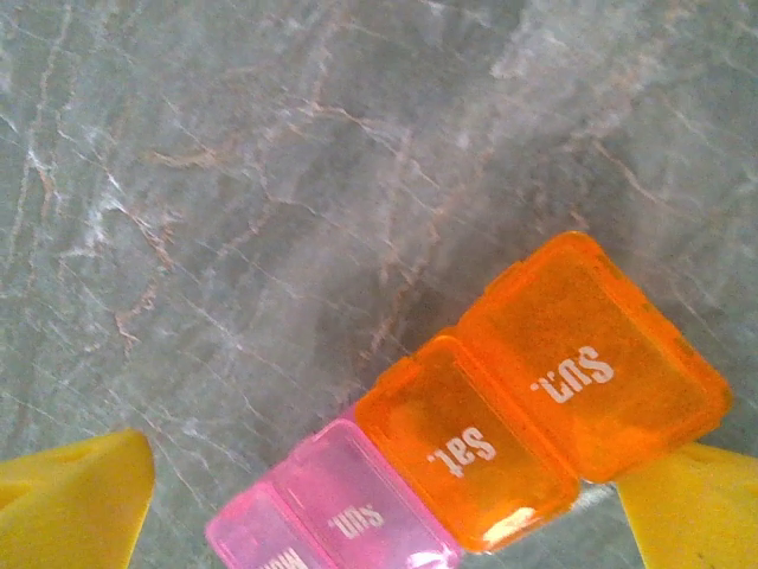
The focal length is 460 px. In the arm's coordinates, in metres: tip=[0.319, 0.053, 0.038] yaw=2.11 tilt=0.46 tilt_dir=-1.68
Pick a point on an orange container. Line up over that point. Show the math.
Orange container: at (521, 415)
Where the gripper would land: (387, 452)
Gap right in the picture: about 0.026 m
Gap up in the picture: about 0.012 m
Picture right, in the arm's axes = (cos(yaw), sin(yaw)) = (cos(2.11), sin(2.11)) = (-0.513, 0.858)
Picture up, in the arm's axes = (-sin(yaw), cos(yaw)) = (-0.858, -0.513)
Move = gap right * picture right + gap up * picture up = 0.026 * (-0.513, 0.858) + 0.012 * (-0.858, -0.513) = (-0.024, 0.016) m
New position = tip + move = (0.319, 0.053) + (-0.024, 0.016) = (0.295, 0.069) m
Distance to move = sqrt((-0.024)^2 + 0.016^2) = 0.029 m
Lined up before the move (within 0.02 m)? 0.029 >= 0.02, so no
